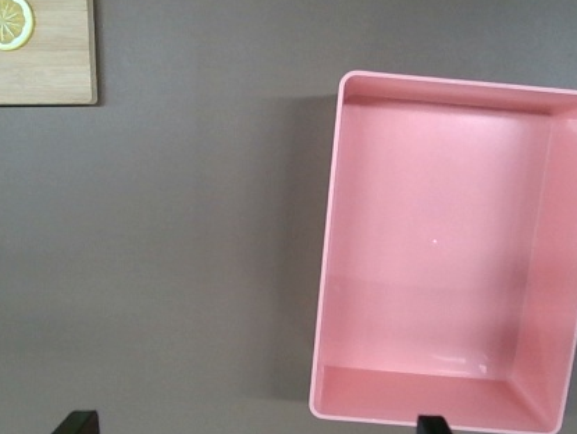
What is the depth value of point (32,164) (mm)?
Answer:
Looks like 583mm.
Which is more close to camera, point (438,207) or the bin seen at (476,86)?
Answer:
It looks like the bin seen at (476,86) is nearer.
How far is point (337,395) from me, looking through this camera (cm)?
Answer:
About 54.2cm from the camera.
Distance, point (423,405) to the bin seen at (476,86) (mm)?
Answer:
314mm or so.
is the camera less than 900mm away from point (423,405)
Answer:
Yes.
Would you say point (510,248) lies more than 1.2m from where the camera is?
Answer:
No.
